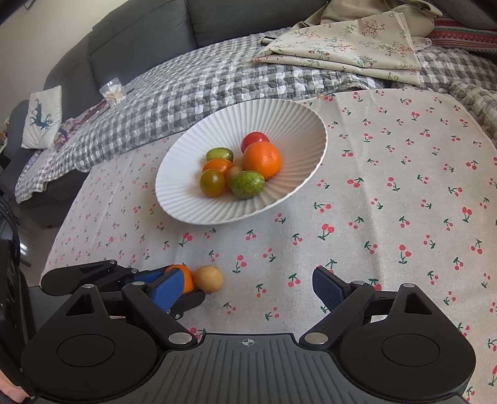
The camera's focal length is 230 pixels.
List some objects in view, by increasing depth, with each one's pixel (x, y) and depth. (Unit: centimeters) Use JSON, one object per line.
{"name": "light brown ball", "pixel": [209, 279], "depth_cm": 19.9}
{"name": "green fruit", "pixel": [247, 184], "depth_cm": 21.7}
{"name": "green fruit", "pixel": [212, 183], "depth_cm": 24.2}
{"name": "white plate", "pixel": [300, 135], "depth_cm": 25.5}
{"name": "red tomato", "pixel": [252, 137], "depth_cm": 26.2}
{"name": "green fruit", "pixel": [217, 152], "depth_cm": 28.1}
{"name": "floral folded cloth", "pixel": [381, 46], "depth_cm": 29.6}
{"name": "gray checkered blanket", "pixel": [167, 99], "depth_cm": 40.9}
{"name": "clear plastic cup", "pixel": [113, 92], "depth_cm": 54.7}
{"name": "floral folded cloth", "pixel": [69, 127], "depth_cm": 75.4}

